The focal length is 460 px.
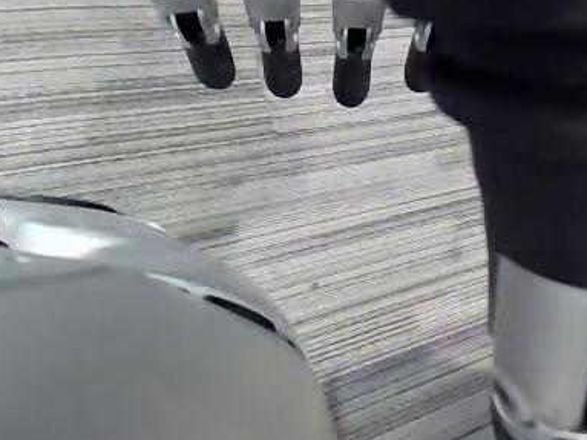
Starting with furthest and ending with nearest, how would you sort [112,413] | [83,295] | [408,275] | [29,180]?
[408,275] > [29,180] > [83,295] > [112,413]

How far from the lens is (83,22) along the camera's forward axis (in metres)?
0.57

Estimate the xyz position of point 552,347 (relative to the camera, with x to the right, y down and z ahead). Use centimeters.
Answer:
(4.2, 2.1, 7.3)

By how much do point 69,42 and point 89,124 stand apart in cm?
10.2

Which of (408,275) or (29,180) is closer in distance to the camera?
(29,180)

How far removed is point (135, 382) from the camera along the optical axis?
0.18m

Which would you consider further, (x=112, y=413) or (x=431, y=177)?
(x=431, y=177)

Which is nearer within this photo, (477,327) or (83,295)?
(83,295)

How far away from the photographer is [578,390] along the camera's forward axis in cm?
7.7

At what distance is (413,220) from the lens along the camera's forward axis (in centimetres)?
65.7

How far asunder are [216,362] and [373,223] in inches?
18.20

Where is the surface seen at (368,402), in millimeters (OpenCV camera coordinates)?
(99, 236, 620)

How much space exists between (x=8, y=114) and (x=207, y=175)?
0.725 ft

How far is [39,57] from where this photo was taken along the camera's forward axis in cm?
55.7

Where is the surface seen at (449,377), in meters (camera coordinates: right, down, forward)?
(0.220, 0.221, 0.651)

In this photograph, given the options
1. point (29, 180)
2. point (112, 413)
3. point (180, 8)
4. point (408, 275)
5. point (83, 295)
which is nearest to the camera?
point (180, 8)

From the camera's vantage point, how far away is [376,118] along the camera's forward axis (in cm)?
65.5

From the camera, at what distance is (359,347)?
62.4 centimetres

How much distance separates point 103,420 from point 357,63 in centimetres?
14.6

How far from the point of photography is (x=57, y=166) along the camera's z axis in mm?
555

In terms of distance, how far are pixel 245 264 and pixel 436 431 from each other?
1.134ft

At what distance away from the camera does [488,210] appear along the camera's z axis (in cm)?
6.8

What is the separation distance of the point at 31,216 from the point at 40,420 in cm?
19.6
